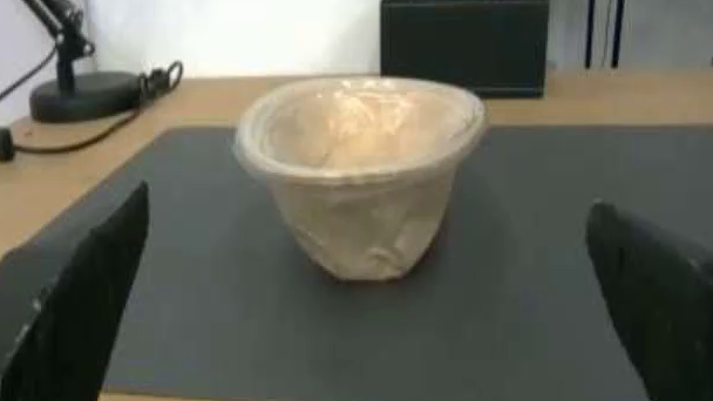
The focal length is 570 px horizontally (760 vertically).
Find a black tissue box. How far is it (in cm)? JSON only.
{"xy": [476, 41], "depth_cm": 68.0}
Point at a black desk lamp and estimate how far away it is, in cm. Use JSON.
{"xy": [74, 97], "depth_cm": 70.9}
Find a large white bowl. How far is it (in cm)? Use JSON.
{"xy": [367, 194], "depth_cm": 27.7}
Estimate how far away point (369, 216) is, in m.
0.296
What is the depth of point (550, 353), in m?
0.282
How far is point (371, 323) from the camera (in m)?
0.316
